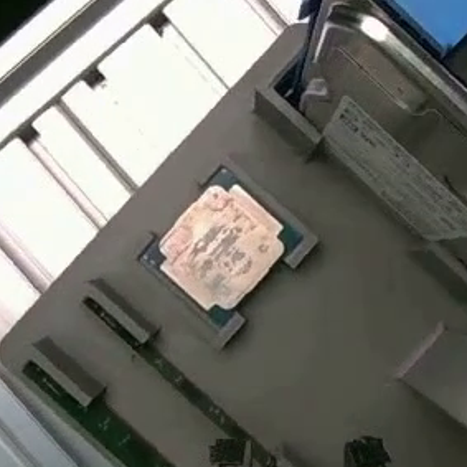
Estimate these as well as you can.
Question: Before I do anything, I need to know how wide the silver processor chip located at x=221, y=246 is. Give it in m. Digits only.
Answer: 0.049

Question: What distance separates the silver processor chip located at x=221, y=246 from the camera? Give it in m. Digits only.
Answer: 0.279

